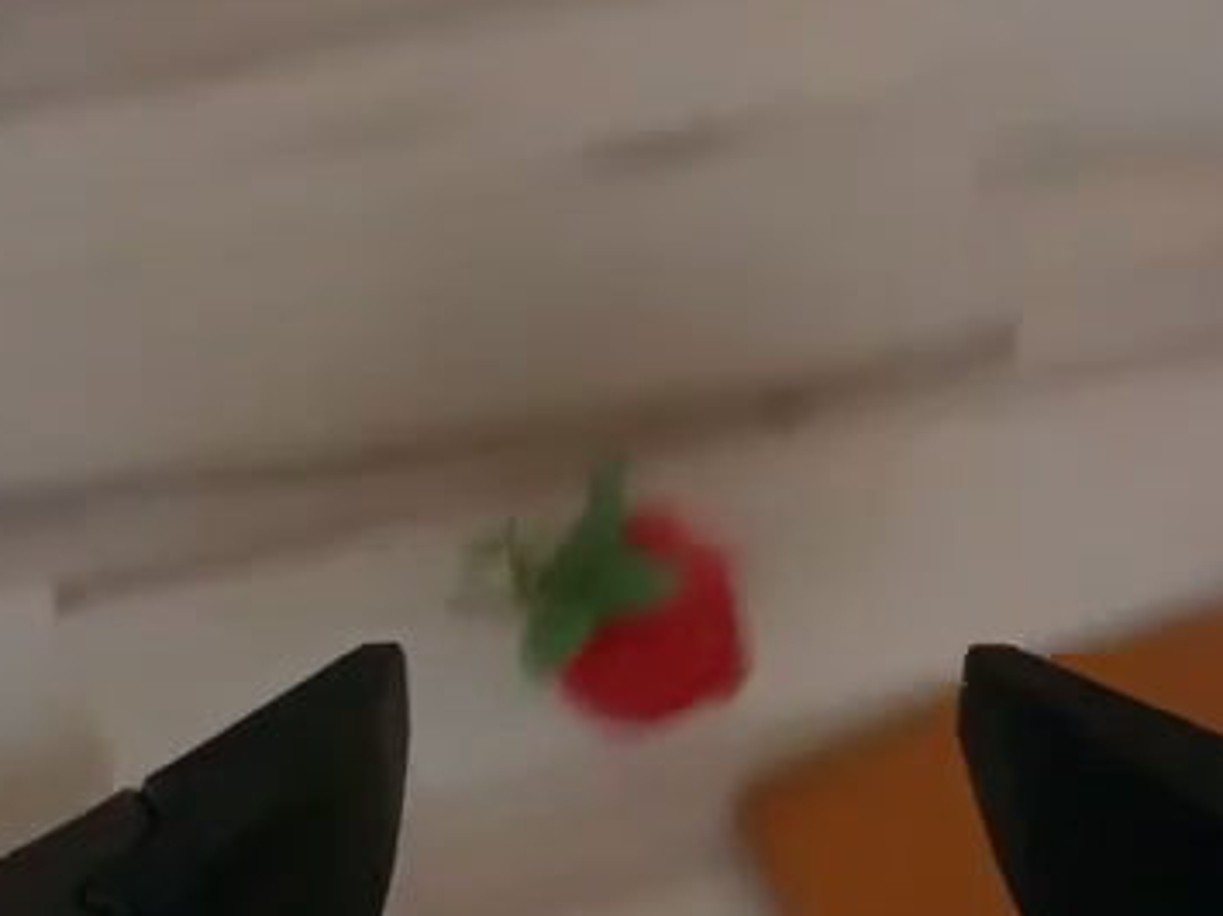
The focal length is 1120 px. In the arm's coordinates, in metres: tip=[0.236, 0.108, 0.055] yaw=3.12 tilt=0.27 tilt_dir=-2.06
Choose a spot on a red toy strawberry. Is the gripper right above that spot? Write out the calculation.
Red toy strawberry: at (625, 594)
Going straight down, the gripper lands at: (625, 618)
Gap right in the picture ≈ 0.000 m
Gap up in the picture ≈ 0.003 m
Picture right, in the arm's axes = (cos(yaw), sin(yaw)) = (cos(3.12), sin(3.12)) = (-1.000, 0.022)
Picture up, in the arm's axes = (-sin(yaw), cos(yaw)) = (-0.022, -1.000)
Move = gap right × picture right + gap up × picture up = 0.000 × (-1.000, 0.022) + 0.003 × (-0.022, -1.000) = (0.000, -0.003) m
New position = tip + move = (0.236, 0.108) + (0.000, -0.003) = (0.236, 0.105) m
Length of the move = √(0.000² + (-0.003)²) = 0.003 m
Lined up (within 0.02 m)? 0.003 < 0.02, so yes
